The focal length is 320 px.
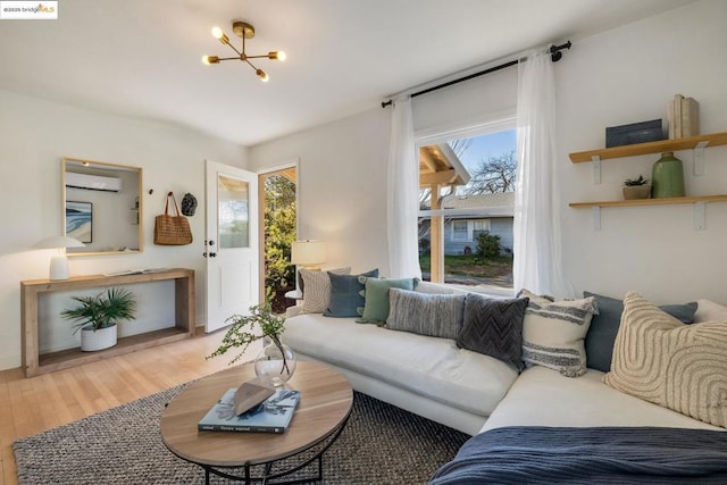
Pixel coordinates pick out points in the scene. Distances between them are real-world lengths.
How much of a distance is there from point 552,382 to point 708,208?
4.60ft

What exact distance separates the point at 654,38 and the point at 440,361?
235 centimetres

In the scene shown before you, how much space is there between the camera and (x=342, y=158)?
3.54 meters

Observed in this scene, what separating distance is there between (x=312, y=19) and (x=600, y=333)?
96.3 inches

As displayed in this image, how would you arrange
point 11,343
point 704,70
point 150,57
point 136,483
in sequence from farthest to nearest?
point 11,343 → point 150,57 → point 704,70 → point 136,483

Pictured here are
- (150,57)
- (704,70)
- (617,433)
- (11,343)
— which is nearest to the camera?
(617,433)

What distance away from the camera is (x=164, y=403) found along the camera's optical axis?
7.09 feet

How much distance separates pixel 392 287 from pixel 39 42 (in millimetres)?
2963

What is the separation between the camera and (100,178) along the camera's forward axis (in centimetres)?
330

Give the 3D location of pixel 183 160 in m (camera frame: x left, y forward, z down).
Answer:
(2.21, 3.88, -1.00)

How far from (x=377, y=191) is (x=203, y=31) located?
6.21ft

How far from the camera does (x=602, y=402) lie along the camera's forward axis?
130 centimetres

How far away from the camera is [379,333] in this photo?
2199mm

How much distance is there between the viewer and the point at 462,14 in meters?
1.92

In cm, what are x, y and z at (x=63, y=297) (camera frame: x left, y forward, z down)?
(294, 310, 53)

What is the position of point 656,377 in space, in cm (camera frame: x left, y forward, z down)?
(-120, 130, 56)

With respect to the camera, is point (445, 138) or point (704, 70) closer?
point (704, 70)

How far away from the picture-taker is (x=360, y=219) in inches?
135

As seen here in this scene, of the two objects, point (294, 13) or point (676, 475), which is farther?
point (294, 13)

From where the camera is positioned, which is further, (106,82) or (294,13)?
(106,82)

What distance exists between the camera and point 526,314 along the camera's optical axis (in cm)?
184

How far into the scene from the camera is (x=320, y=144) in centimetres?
374

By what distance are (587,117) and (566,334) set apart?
1490 millimetres
